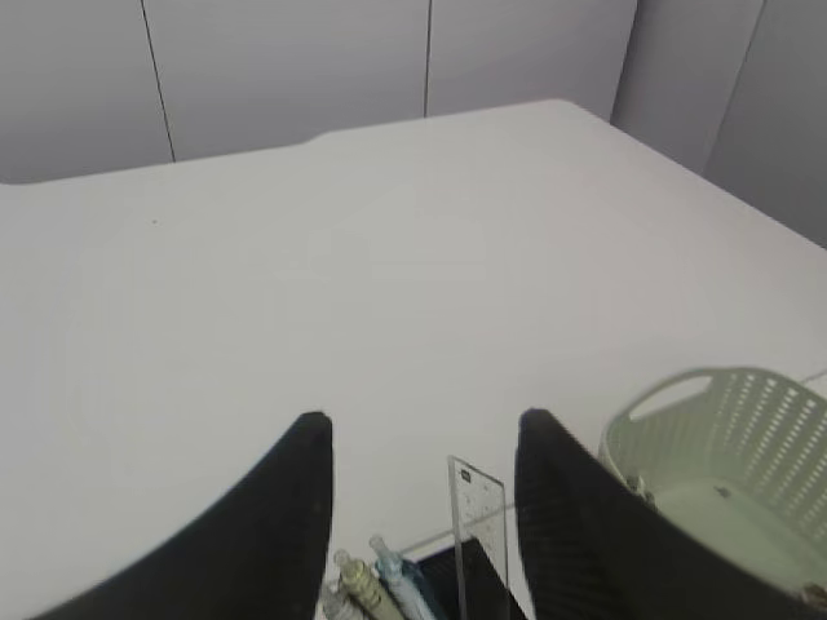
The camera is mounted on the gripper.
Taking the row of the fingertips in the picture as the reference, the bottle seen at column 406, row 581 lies below it.
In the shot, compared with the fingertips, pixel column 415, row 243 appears higher.
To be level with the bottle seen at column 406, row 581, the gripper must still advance 0.091 meters.
